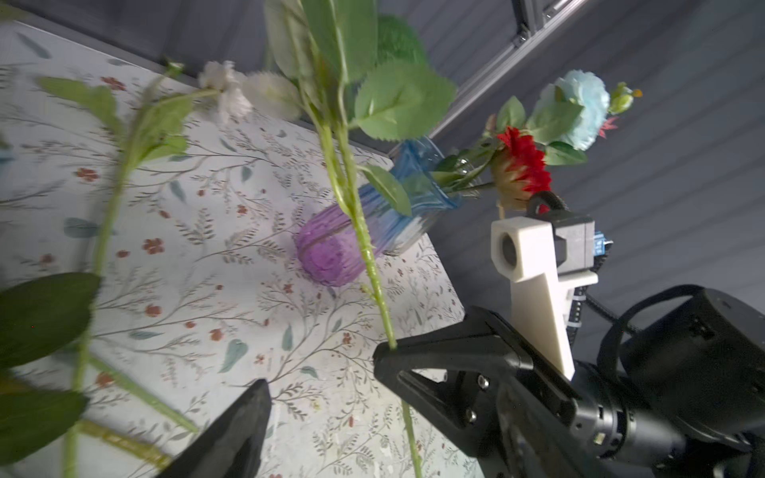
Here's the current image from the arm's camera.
The orange flower at [152, 311] is to the right of the end effector, true? Return a boolean. -> false
Relative to my fingertips, how far to the side is the white flower at [219, 77] (millimetres)? -> 207 millimetres left
Q: lateral offset of the red spiky-petalled bloom from the end effector's fingertips. Use millimetres. -> 146 millimetres right
If the end effector travels 300 millimetres straight along where it's pointed, does it stop short of the red spiky-petalled bloom? Return a boolean. -> false
What's the remaining forward stroke to the orange flower at [152, 311] (millimetres)? -> 126 millimetres
how much further does the gripper need to advance to be level with the white flower at [219, 77]
Use millimetres. -> 339 millimetres
